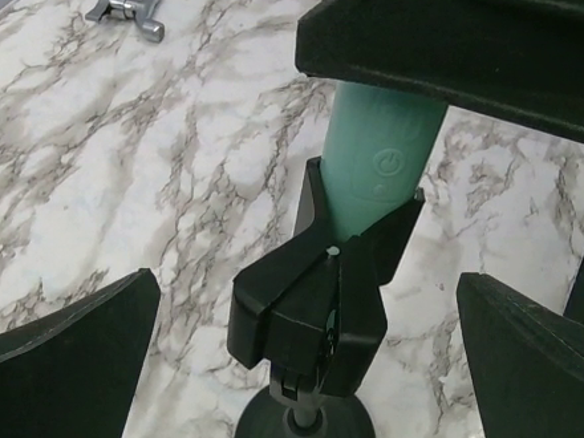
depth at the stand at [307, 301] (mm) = 134
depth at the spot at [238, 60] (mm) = 601
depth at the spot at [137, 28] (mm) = 627
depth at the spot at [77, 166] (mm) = 533
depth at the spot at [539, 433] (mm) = 93
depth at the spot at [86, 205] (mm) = 511
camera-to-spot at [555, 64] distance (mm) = 106
